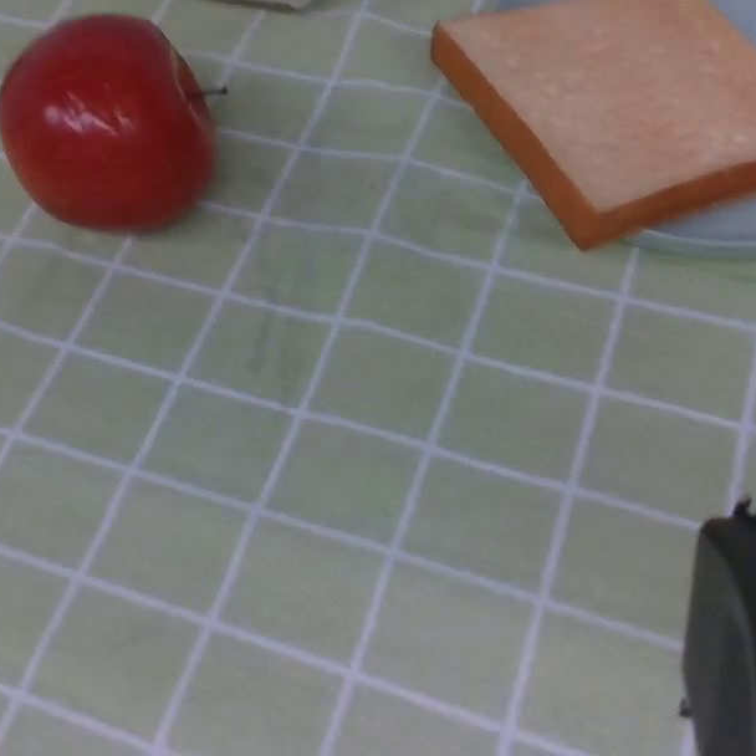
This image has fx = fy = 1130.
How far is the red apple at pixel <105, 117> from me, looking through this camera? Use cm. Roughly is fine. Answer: 40 centimetres.
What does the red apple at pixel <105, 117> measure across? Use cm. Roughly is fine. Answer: 8 centimetres.
